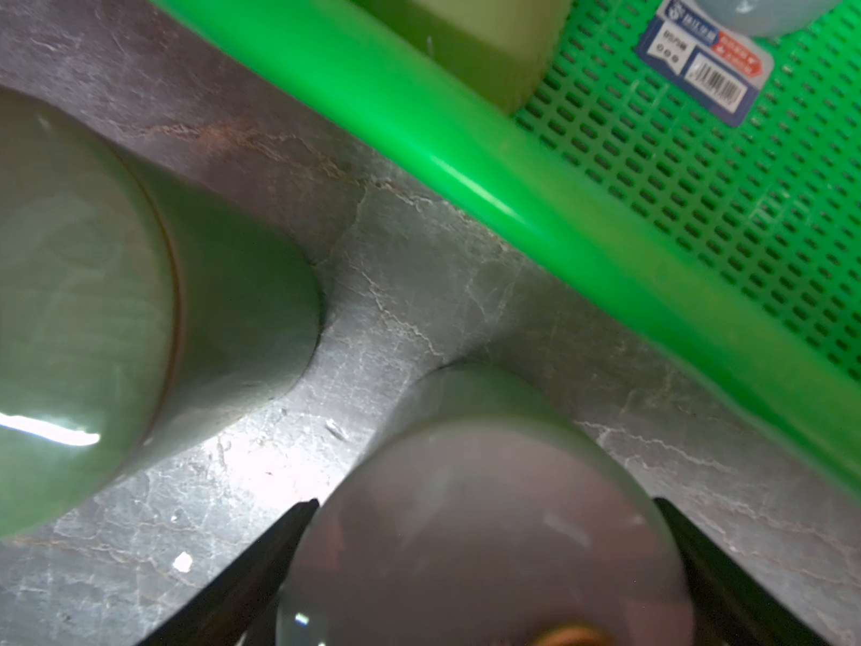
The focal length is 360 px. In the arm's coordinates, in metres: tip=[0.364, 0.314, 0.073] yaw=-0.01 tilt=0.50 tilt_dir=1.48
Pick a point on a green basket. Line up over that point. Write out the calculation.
Green basket: at (524, 185)
Where the gripper would land: (476, 523)
Gap right in the picture ≈ 0.005 m
Gap up in the picture ≈ 0.066 m
Picture right, in the arm's axes = (cos(yaw), sin(yaw)) = (cos(-0.01), sin(-0.01)) = (1.000, -0.010)
Picture up, in the arm's axes = (-sin(yaw), cos(yaw)) = (0.010, 1.000)
Move = gap right × picture right + gap up × picture up = 0.005 × (1.000, -0.010) + 0.066 × (0.010, 1.000) = (0.006, 0.066) m
New position = tip + move = (0.364, 0.314) + (0.006, 0.066) = (0.370, 0.380) m
Length of the move = √(0.006² + 0.066²) = 0.066 m
Lined up to begin with (within 0.02 m)? 0.066 ≥ 0.02, so no
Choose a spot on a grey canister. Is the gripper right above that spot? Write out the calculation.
Grey canister: at (484, 531)
Where the gripper would land: (476, 523)
Gap right in the picture ≈ 0.000 m
Gap up in the picture ≈ 0.014 m, ignoring height (the point only appears below the landing spot because of the viewpoint)
Picture right, in the arm's axes = (cos(yaw), sin(yaw)) = (cos(-0.01), sin(-0.01)) = (1.000, -0.010)
Picture up, in the arm's axes = (-sin(yaw), cos(yaw)) = (0.010, 1.000)
Move = gap right × picture right + gap up × picture up = 0.000 × (1.000, -0.010) + 0.014 × (0.010, 1.000) = (0.000, 0.014) m
New position = tip + move = (0.364, 0.314) + (0.000, 0.014) = (0.364, 0.328) m
Length of the move = √(0.000² + 0.014²) = 0.014 m
Lined up (within 0.02 m)? 0.014 < 0.02, so yes
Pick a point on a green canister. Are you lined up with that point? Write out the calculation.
Green canister: at (65, 314)
Where the gripper would land: (476, 523)
Gap right in the picture ≈ -0.069 m
Gap up in the picture ≈ 0.049 m
Picture right, in the arm's axes = (cos(yaw), sin(yaw)) = (cos(-0.01), sin(-0.01)) = (1.000, -0.010)
Picture up, in the arm's axes = (-sin(yaw), cos(yaw)) = (0.010, 1.000)
Move = gap right × picture right + gap up × picture up = -0.069 × (1.000, -0.010) + 0.049 × (0.010, 1.000) = (-0.069, 0.050) m
New position = tip + move = (0.364, 0.314) + (-0.069, 0.050) = (0.295, 0.364) m
Length of the move = √((-0.069)² + 0.050²) = 0.085 m
Lined up (within 0.02 m)? 0.085 ≥ 0.02, so no
